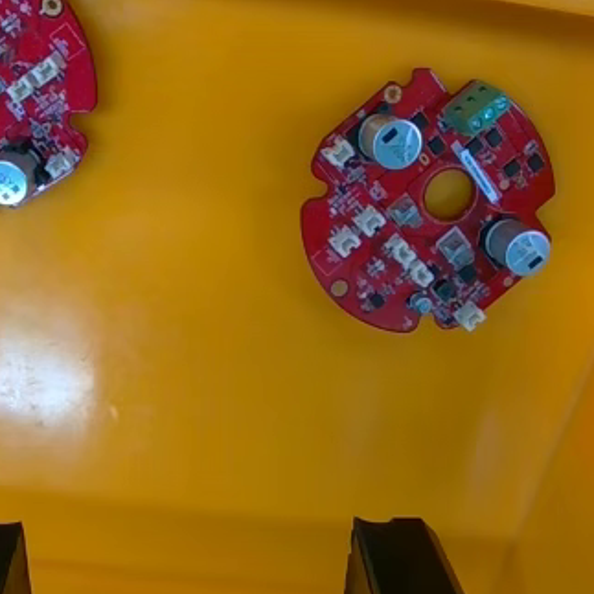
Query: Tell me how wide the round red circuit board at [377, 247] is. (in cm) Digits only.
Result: 9.1
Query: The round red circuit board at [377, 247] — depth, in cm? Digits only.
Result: 25.0
